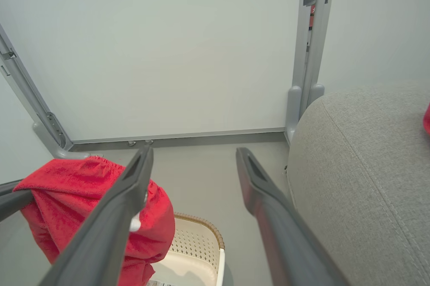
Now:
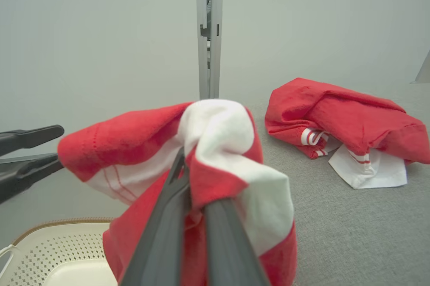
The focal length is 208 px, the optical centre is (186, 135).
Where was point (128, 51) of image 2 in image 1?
[212, 30]
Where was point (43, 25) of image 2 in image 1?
[128, 8]
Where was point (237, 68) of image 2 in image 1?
[348, 46]
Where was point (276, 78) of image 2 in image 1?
[404, 58]
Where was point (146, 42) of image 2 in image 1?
[234, 18]
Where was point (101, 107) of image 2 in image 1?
[179, 93]
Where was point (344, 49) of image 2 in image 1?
out of view
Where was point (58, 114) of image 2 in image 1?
[139, 100]
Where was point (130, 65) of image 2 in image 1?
[213, 46]
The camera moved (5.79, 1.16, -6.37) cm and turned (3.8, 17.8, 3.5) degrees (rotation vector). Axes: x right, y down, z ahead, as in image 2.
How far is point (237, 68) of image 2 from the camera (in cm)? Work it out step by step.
Same point in image 1: (348, 46)
Lens distortion: too large to triangulate
Depth ≈ 76.5 cm
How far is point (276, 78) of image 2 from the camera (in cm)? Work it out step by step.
Same point in image 1: (404, 58)
Lens distortion: too large to triangulate
Depth ≈ 80.3 cm
